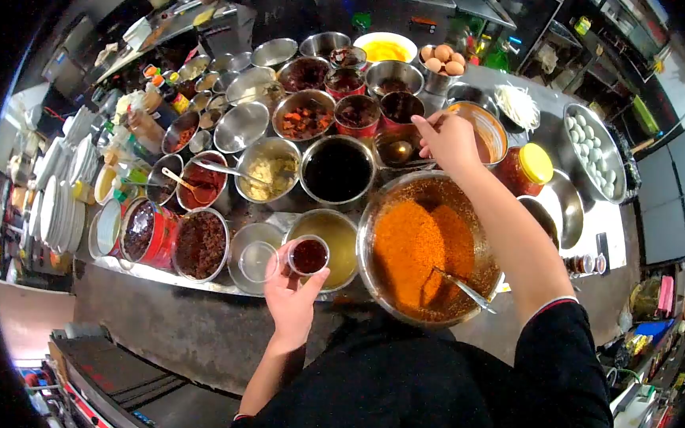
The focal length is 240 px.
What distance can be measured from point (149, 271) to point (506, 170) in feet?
3.46

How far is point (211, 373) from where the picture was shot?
1269mm

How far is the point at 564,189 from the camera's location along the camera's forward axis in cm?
51.6

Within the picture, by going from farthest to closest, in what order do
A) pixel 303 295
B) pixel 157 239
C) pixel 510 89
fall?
1. pixel 510 89
2. pixel 157 239
3. pixel 303 295

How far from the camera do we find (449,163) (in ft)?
1.00

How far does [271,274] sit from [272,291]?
0.02 meters

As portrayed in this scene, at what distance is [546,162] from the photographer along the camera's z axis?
390mm

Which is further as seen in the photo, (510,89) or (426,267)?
(510,89)

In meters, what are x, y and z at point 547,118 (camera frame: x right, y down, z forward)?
(0.847, -0.414, 0.689)

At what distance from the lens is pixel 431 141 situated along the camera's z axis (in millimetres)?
325

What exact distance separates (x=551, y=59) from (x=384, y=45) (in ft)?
6.30

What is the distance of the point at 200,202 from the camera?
0.55m

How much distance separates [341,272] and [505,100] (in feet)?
2.36

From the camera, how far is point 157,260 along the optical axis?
17.88 inches

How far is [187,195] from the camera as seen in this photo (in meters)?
0.54

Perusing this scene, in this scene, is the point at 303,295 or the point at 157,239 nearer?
the point at 303,295

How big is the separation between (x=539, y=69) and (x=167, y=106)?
2742 millimetres

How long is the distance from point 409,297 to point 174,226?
0.57 m

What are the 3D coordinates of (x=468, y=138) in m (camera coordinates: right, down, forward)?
(0.173, -0.106, 0.293)

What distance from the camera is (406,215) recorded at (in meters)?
0.53

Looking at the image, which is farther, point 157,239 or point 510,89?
point 510,89

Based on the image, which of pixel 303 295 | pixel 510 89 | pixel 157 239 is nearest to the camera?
pixel 303 295

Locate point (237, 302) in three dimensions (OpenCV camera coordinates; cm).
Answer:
(-65.0, 53.3, 132.8)
